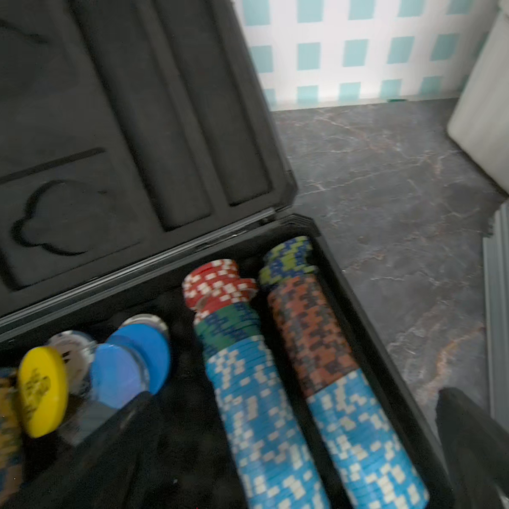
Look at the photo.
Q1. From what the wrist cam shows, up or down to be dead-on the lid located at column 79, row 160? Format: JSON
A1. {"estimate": "up"}

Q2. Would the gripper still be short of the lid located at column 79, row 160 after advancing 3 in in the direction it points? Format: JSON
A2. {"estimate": true}

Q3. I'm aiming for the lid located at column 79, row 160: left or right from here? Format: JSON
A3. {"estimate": "left"}

